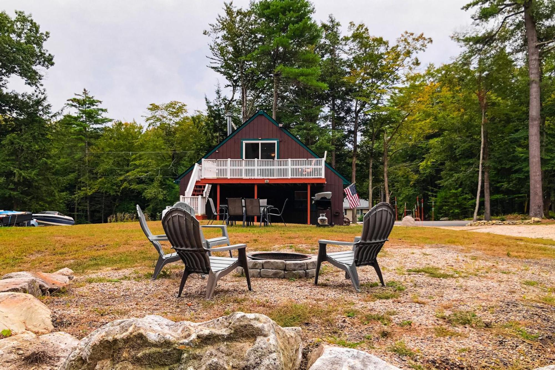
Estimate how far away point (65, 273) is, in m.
4.96
